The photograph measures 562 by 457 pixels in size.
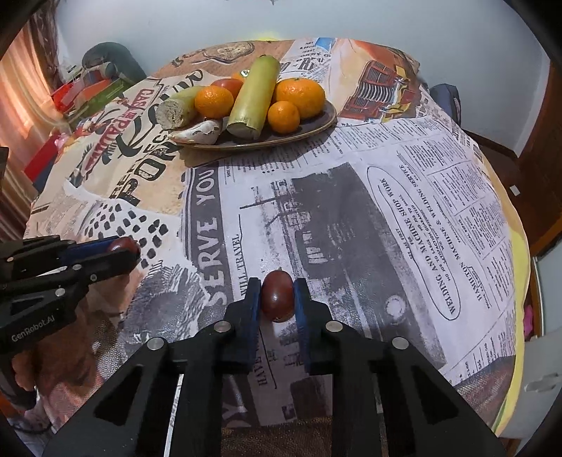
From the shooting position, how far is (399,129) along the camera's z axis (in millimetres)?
194

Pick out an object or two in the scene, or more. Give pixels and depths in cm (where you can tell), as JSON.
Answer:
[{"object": "printed cloth", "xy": [404, 211], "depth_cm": 14.1}, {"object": "blue chair", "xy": [446, 98]}]

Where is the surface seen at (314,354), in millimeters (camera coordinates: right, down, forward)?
(14, 43, 67)

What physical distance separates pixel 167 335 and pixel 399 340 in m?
0.12

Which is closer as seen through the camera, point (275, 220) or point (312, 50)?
point (275, 220)

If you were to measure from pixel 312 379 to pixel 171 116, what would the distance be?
22.2 cm

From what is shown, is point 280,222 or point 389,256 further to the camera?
point 280,222

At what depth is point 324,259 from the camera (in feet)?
0.44

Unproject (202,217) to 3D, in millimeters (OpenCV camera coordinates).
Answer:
(-54, -12, 158)

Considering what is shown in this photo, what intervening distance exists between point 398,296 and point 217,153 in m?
0.20

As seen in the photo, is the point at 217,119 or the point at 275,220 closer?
the point at 275,220

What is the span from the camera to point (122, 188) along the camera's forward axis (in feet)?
0.63

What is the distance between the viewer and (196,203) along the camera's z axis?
165mm

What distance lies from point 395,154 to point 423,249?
0.10 m

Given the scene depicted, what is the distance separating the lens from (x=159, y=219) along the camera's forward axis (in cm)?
16.1

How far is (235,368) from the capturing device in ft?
0.21

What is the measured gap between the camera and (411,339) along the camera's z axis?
93mm

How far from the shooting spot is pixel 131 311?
11.5 centimetres
